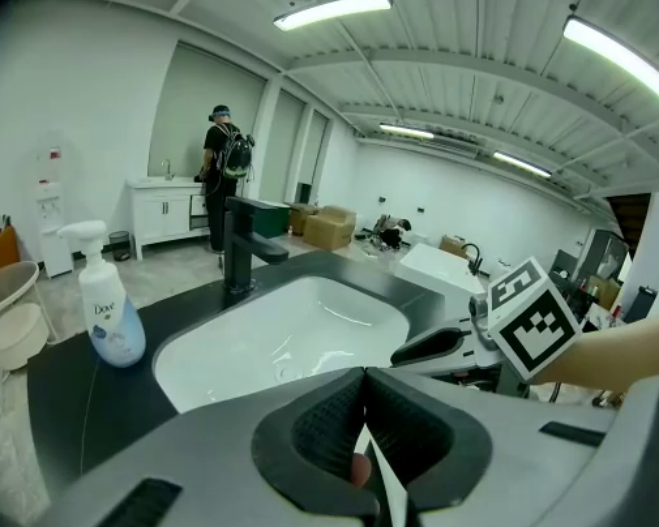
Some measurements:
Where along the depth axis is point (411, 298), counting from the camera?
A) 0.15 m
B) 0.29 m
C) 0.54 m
C
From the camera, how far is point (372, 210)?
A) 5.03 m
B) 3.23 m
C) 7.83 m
A
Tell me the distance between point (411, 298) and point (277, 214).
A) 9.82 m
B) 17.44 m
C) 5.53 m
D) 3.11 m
D
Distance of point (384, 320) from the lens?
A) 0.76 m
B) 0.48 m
B
